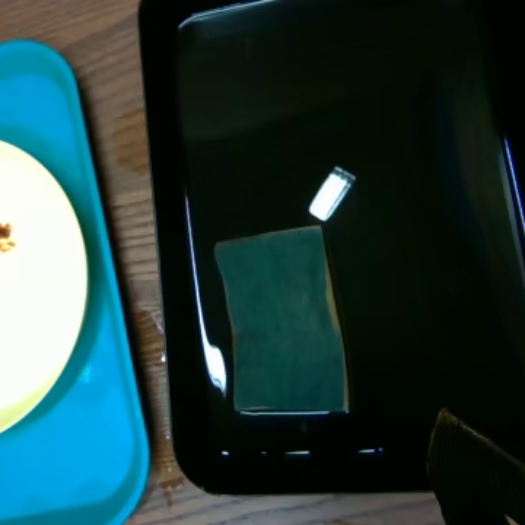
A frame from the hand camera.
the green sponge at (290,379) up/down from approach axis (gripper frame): Down by 8.8cm
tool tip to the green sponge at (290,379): 16.2cm
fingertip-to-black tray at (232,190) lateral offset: Right by 1.6cm
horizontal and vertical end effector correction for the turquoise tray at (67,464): Left by 7.9cm, down by 15.1cm
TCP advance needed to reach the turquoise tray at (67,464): 12.8cm
